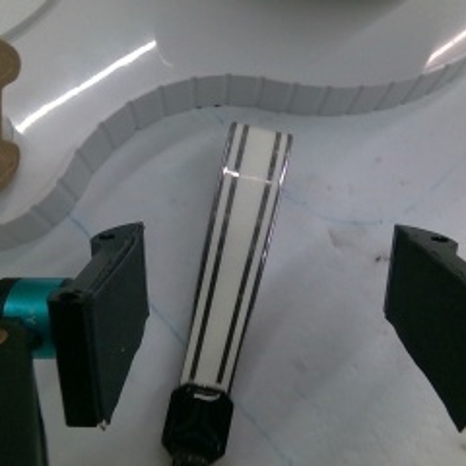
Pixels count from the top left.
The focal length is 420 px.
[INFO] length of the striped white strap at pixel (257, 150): 6.9 cm
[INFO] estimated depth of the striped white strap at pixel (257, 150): 11.3 cm
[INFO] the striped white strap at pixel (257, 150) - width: 1.5 cm
